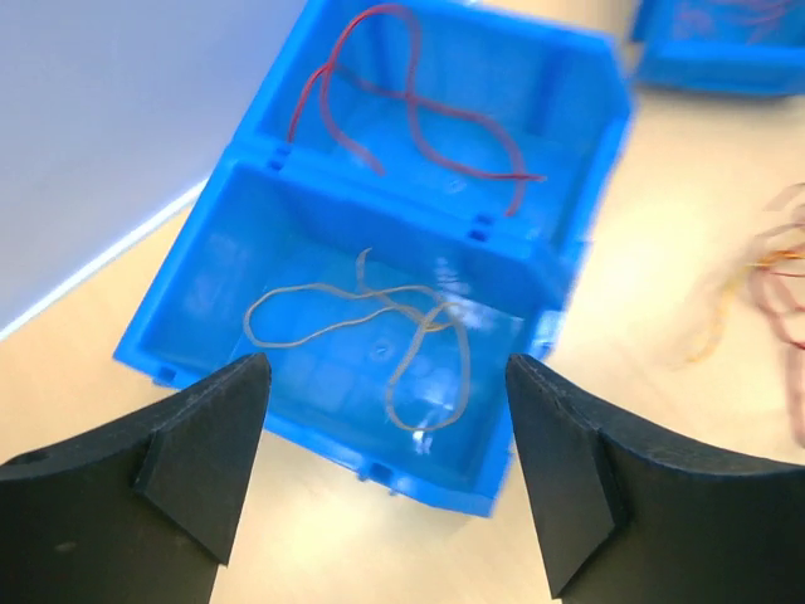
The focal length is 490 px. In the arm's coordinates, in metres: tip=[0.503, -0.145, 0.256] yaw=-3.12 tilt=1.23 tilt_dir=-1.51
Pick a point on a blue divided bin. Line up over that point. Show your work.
Blue divided bin: at (733, 47)
Where the gripper would land: (432, 432)
Gap right in the picture ~ 0.237 m
Gap up in the picture ~ 0.272 m
Picture right, in the arm's axes = (cos(yaw), sin(yaw)) = (cos(-3.12), sin(-3.12)) = (-1.000, -0.022)
Picture up, in the arm's axes = (-sin(yaw), cos(yaw)) = (0.022, -1.000)
Move = gap right * picture right + gap up * picture up = 0.237 * (-1.000, -0.022) + 0.272 * (0.022, -1.000) = (-0.231, -0.277) m
Target = tip + move = (0.503, -0.145) + (-0.231, -0.277) = (0.272, -0.422) m
Distance to move = sqrt((-0.231)**2 + (-0.277)**2) = 0.361 m
Lined up before the move (within 0.02 m)? 0.361 >= 0.02, so no
